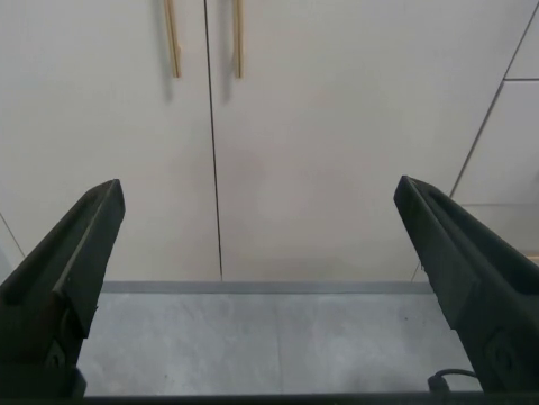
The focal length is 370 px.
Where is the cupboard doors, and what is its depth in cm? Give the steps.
Location: (326, 135)
Opposite edges: (216, 140), (473, 140)
Size in pixels = 473 − 216 = 257 px
True size ≈ 40.3 cm
Distance from the camera = focal length × true size ÷ size in pixels = 370 × 40.3 ÷ 257 = 58.0 cm
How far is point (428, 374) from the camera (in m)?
0.730
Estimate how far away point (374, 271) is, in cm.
76.3
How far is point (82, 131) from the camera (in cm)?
55.4
